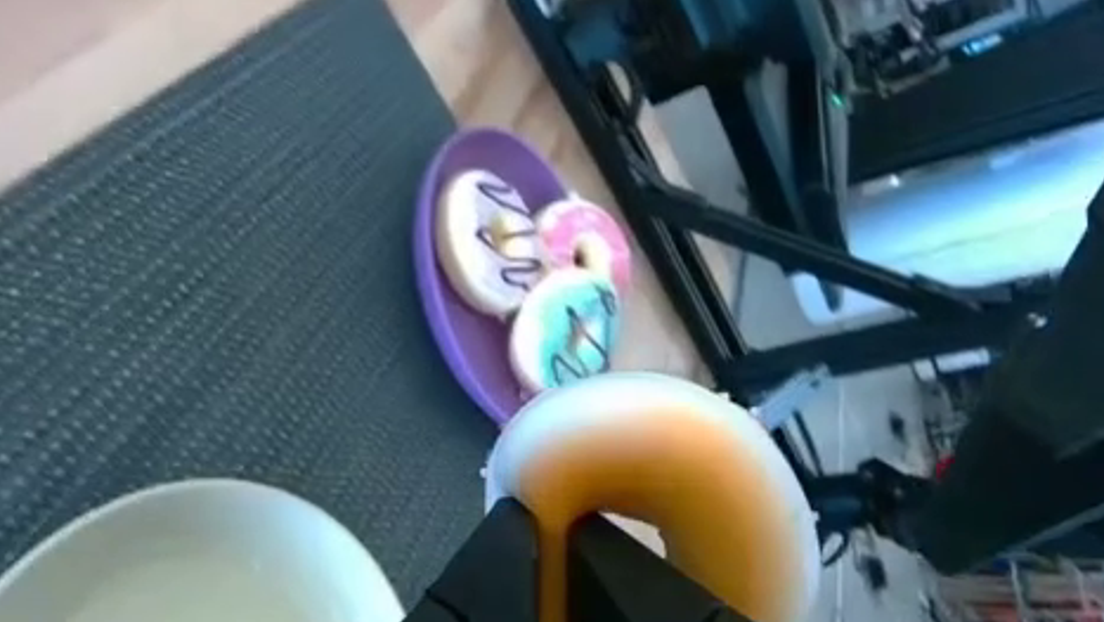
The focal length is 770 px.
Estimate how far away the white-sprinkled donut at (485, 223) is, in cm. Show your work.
Real size ≈ 8.8 cm
Opposite edges: (454, 177), (519, 306)
Size in the image = √((519 − 454)² + (306 − 177)²) = 144 px
Depth = focal length × real size / size in the image = 770 × 8.8 / 144 = 47.1 cm
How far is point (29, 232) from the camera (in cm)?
28.7
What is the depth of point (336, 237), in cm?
43.1
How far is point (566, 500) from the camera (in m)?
0.10
